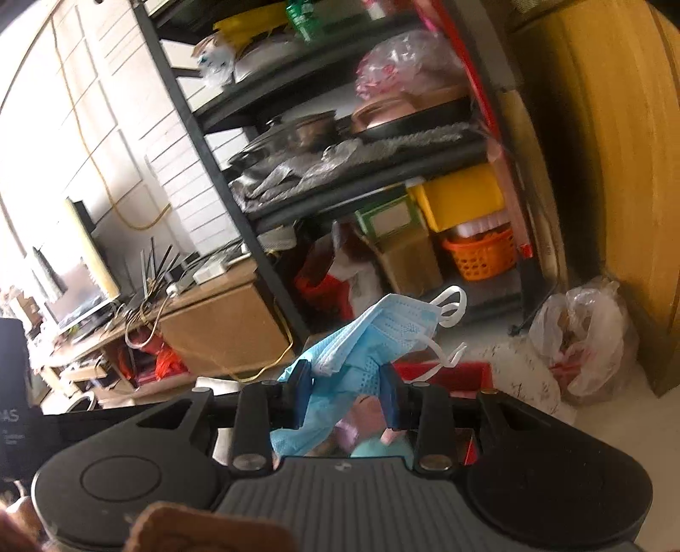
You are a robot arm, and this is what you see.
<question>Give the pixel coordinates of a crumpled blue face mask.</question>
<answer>(373, 335)</answer>
